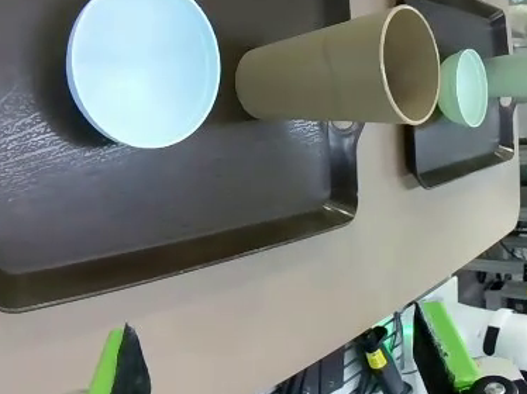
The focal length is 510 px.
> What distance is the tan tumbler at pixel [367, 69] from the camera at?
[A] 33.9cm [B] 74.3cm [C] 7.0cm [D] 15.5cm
A
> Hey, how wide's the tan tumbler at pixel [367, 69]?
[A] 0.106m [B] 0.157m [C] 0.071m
C
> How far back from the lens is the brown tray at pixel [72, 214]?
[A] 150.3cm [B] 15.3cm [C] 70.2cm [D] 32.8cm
D
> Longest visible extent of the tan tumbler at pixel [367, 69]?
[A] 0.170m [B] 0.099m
A
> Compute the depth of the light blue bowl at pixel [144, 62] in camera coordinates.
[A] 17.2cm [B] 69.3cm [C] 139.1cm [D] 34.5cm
D
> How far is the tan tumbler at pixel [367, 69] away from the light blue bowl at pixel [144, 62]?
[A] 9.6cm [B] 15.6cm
B
